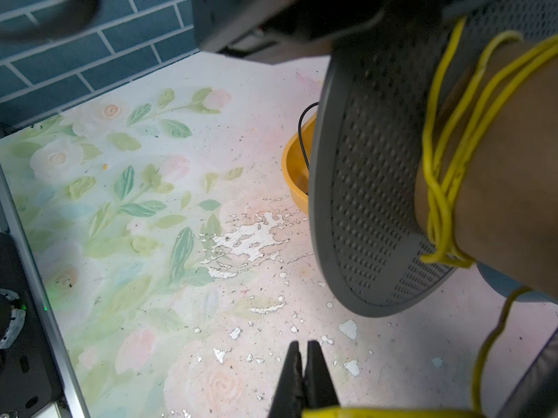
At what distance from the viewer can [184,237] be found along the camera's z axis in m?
0.309

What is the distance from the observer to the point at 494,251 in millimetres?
80

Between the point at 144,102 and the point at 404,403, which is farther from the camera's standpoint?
the point at 144,102

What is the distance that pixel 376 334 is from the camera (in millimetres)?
251

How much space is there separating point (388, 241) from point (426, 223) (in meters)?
0.019

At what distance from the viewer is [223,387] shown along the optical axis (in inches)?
9.49

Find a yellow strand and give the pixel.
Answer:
(378, 412)

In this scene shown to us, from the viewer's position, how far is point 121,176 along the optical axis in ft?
1.146

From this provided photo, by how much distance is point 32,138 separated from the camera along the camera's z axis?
38.1 centimetres

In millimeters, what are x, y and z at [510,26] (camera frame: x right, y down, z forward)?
(93, -68, 88)

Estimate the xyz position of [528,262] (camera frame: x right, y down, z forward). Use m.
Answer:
(0.085, 0.017, 0.071)

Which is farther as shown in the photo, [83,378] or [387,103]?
[83,378]

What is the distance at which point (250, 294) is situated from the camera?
0.277 metres

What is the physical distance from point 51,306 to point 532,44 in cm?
42.7

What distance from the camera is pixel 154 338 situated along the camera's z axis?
26.4 cm

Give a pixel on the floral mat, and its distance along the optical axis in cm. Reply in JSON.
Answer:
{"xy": [143, 217], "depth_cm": 32.3}

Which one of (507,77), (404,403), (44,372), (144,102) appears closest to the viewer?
(507,77)

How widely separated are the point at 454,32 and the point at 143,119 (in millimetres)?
416

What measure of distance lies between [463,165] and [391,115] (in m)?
0.032
